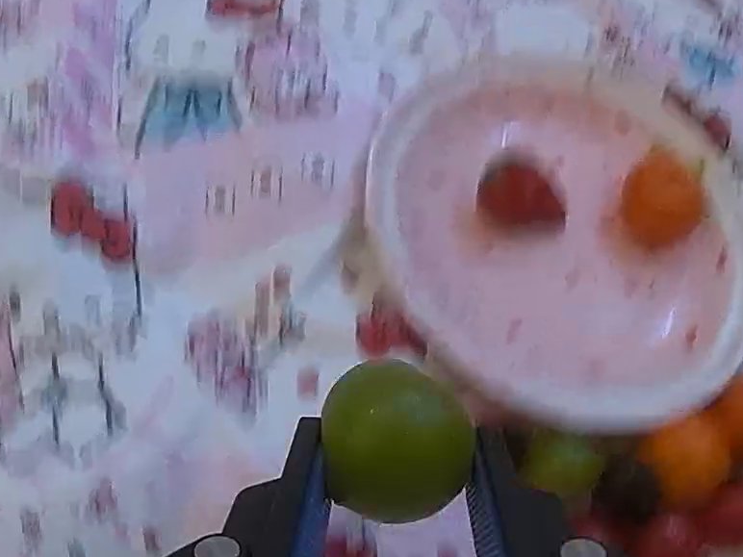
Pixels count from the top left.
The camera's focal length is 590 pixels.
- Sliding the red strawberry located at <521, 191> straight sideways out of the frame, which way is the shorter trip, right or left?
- Right
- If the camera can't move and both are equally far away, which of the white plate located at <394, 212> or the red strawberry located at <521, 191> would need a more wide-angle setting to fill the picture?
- The white plate
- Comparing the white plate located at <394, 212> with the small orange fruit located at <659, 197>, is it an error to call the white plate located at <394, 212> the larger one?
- No
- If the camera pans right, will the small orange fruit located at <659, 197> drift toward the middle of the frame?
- Yes
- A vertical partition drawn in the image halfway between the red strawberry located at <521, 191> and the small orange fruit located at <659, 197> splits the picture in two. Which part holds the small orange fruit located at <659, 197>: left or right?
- Right
